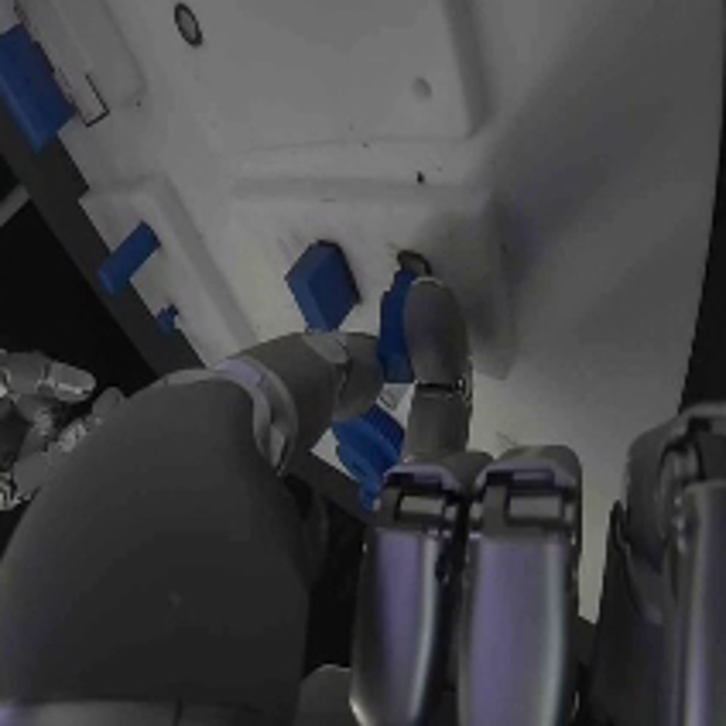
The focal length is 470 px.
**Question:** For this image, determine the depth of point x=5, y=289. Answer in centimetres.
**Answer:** 104.2

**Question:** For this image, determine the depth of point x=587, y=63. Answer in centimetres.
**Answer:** 7.7

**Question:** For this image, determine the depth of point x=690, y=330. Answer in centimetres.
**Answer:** 9.3

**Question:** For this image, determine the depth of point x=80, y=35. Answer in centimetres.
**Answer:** 14.9

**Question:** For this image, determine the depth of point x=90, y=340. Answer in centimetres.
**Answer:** 120.3

